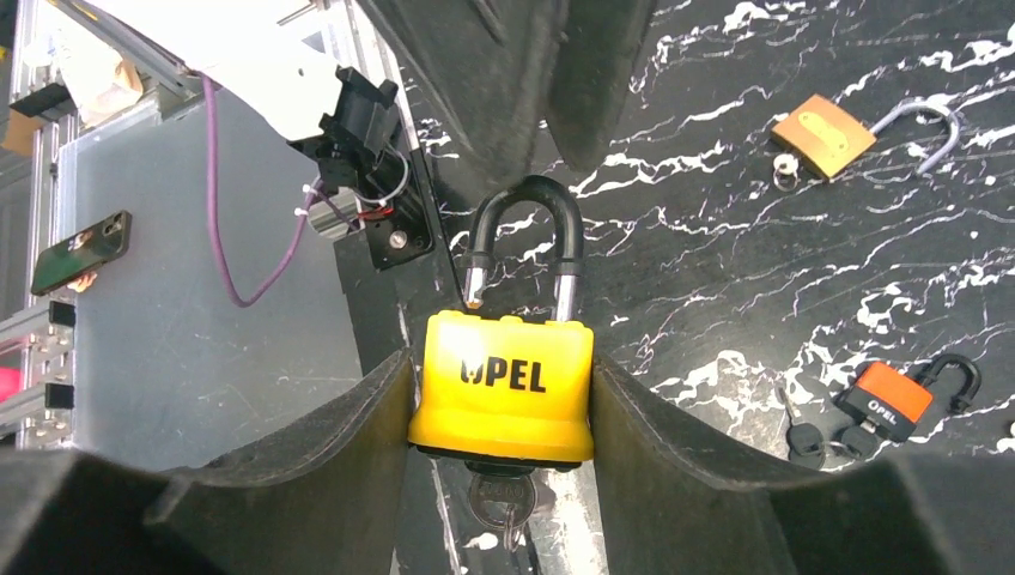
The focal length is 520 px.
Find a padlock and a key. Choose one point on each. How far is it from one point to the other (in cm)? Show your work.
Padlock: pixel (502, 413), depth ≈ 12.9 cm
Key: pixel (502, 494), depth ≈ 13.7 cm
Offset in the image plane ≈ 2.3 cm
Depth offset = 13.7 - 12.9 = 0.8 cm
Distance = sqrt(offset in the image plane^2 + depth offset^2) = sqrt(2.3^2 + 0.8^2) = 2.4 cm
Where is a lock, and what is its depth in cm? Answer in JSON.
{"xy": [819, 131], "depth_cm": 44.2}
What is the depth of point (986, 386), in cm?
37.4
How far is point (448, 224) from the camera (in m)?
0.540
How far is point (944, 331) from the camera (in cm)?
39.0
